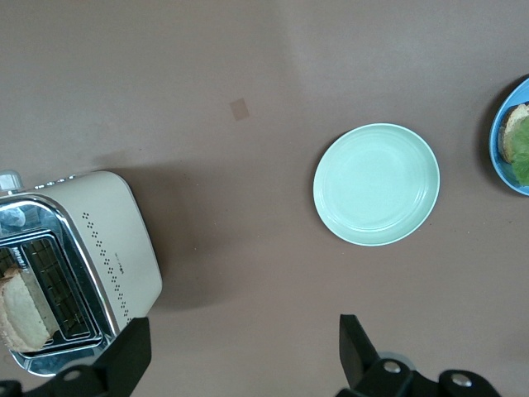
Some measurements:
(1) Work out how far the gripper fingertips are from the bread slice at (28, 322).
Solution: 36.1 centimeters.
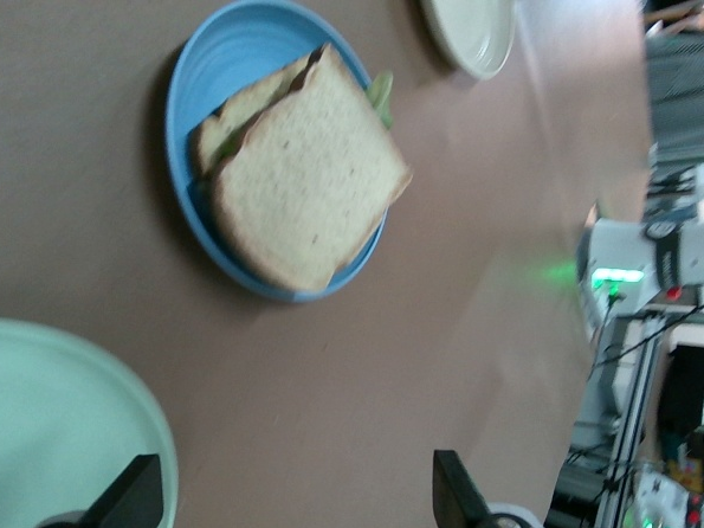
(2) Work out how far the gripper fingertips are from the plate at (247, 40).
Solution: 27.6 centimeters.
